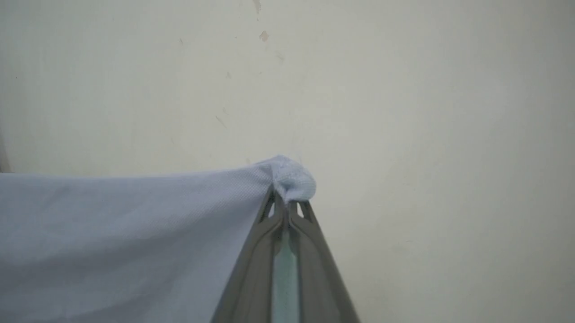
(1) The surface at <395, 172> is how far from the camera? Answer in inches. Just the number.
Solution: 14.8
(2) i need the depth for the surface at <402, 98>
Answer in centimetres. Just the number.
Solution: 34.4
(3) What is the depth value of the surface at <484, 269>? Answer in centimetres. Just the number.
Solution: 37.7
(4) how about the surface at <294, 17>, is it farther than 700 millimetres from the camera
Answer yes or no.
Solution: no
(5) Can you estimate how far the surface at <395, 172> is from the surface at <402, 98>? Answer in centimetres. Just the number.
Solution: 12.2
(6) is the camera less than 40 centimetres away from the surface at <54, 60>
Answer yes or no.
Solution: no
